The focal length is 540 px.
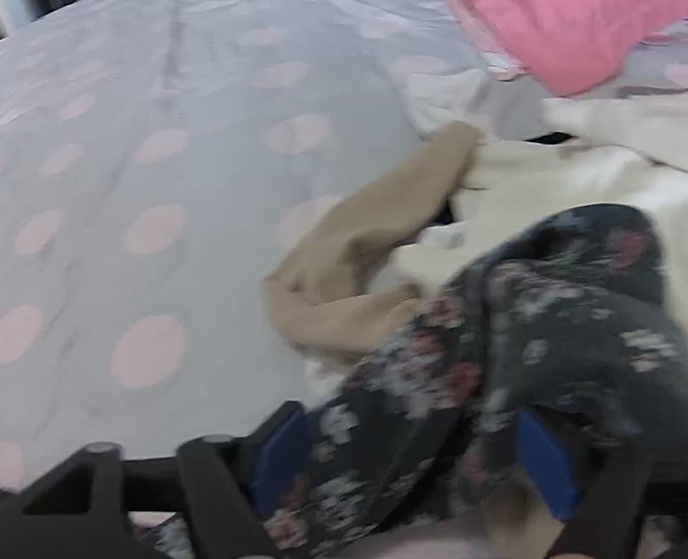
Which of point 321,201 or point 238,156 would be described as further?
point 238,156

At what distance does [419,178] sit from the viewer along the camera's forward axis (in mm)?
431

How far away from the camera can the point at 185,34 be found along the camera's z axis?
80.6cm

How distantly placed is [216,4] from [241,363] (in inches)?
29.81

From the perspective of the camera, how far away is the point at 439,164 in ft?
1.43

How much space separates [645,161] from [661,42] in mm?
475

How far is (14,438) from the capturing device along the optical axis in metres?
0.38

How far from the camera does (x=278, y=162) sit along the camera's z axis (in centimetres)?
52.9

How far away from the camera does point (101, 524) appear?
0.214ft

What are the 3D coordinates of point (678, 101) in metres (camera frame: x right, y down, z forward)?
(0.216, -0.120, 0.293)

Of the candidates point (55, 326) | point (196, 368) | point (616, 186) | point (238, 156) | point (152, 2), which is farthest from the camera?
point (152, 2)

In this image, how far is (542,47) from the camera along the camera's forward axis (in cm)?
55.6

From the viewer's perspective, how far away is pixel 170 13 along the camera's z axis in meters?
0.90

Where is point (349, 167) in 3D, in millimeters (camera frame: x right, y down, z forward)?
(4, -105, 505)

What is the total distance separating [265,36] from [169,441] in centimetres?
60.0

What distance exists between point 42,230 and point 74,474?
0.56m

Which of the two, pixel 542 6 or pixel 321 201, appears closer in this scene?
pixel 321 201

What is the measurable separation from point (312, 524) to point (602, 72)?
55.5 cm

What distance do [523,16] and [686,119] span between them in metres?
0.39

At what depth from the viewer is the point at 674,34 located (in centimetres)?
57.3

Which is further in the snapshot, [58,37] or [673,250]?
[58,37]

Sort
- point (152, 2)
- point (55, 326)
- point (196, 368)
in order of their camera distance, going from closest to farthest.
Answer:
point (196, 368) → point (55, 326) → point (152, 2)

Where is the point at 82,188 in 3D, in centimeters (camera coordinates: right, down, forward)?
(-30.9, -10.5, 57.6)
